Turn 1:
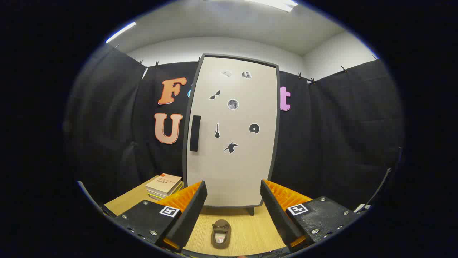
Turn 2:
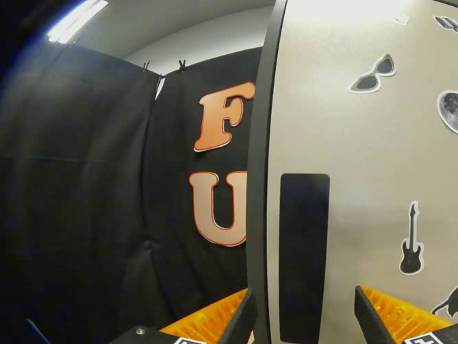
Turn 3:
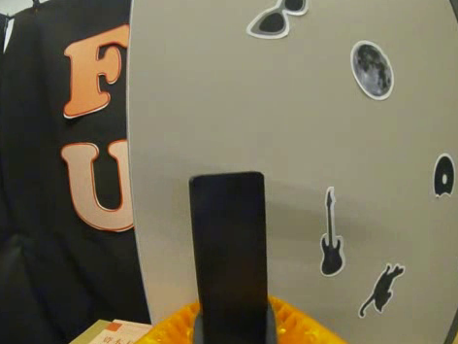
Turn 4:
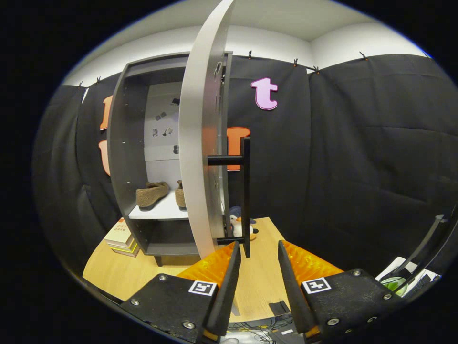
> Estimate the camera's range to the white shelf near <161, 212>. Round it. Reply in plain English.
The picture puts the white shelf near <161, 212> at a depth of 0.48 m.
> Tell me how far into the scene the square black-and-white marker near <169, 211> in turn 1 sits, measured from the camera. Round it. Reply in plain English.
The picture puts the square black-and-white marker near <169, 211> in turn 1 at a depth of 0.06 m.
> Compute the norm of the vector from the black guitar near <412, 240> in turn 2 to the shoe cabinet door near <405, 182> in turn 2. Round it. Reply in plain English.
The real-world distance between the black guitar near <412, 240> in turn 2 and the shoe cabinet door near <405, 182> in turn 2 is approximately 0.05 m.
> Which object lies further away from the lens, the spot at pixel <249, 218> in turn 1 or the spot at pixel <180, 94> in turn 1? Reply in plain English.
Measured from the camera, the farther of the spot at pixel <249, 218> in turn 1 and the spot at pixel <180, 94> in turn 1 is the spot at pixel <180, 94> in turn 1.
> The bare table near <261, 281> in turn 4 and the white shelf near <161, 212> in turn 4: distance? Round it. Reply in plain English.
As the crow flies, the bare table near <261, 281> in turn 4 to the white shelf near <161, 212> in turn 4 is 0.44 m.
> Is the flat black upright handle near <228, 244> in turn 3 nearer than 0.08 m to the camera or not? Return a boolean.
false
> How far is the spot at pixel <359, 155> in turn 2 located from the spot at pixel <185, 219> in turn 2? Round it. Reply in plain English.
The 3D distance between the spot at pixel <359, 155> in turn 2 and the spot at pixel <185, 219> in turn 2 comes to 0.79 m.
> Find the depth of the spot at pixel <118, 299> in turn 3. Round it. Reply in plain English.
Judging by eye, the spot at pixel <118, 299> in turn 3 is 0.81 m from the camera.
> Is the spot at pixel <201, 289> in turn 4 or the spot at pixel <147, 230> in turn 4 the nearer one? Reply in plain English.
From the camera's viewpoint, the closer of the spot at pixel <201, 289> in turn 4 and the spot at pixel <147, 230> in turn 4 is the spot at pixel <201, 289> in turn 4.
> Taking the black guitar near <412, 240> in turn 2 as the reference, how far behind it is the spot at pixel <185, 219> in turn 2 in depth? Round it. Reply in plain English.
Along the viewing axis, the spot at pixel <185, 219> in turn 2 lies beyond the black guitar near <412, 240> in turn 2 by 0.74 m.
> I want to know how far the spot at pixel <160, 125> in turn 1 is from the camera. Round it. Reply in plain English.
The depth at the spot at pixel <160, 125> in turn 1 is 0.88 m.
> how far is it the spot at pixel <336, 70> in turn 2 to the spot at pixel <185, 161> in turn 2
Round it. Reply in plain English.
The distance separating the spot at pixel <336, 70> in turn 2 and the spot at pixel <185, 161> in turn 2 is roughly 0.78 m.
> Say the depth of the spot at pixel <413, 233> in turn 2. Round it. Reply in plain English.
The z-distance from the camera to the spot at pixel <413, 233> in turn 2 is 0.11 m.
